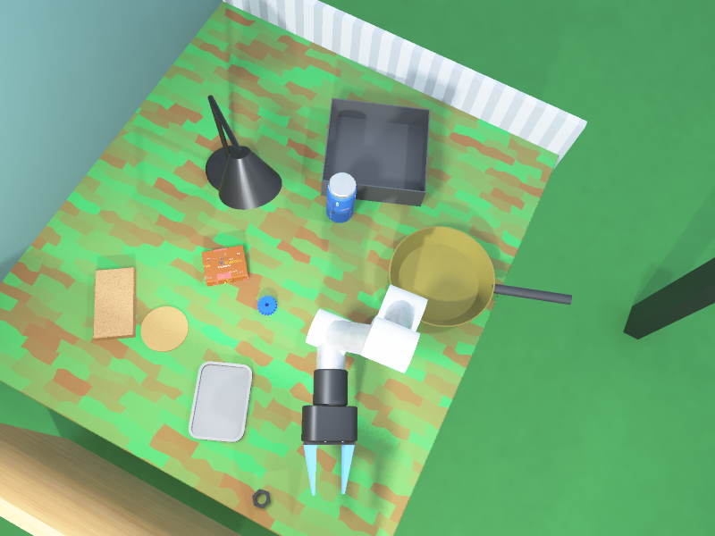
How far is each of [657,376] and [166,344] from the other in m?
1.863

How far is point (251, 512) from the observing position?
3.865 ft

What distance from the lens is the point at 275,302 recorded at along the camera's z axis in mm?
1328

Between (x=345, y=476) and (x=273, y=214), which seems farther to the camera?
(x=273, y=214)

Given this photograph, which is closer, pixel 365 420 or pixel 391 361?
pixel 391 361

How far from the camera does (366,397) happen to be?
127.4 centimetres

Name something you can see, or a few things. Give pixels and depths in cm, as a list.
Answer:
- pan [452,276]: 138.3 cm
- gear [268,308]: 131.2 cm
- box [114,304]: 128.2 cm

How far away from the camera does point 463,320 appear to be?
131.7cm

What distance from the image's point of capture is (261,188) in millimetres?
1180

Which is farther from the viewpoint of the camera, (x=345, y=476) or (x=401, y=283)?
(x=401, y=283)

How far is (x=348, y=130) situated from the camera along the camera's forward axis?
1.504 meters

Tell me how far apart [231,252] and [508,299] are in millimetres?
1348

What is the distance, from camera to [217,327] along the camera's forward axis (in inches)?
51.36

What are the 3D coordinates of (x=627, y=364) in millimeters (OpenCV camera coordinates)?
(1034, 367, 2293)

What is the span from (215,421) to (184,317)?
0.235 meters

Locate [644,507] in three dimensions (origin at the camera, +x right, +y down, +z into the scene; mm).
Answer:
(1010, 844, 2109)

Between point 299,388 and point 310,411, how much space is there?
0.668ft

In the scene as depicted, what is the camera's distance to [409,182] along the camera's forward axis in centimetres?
146.4
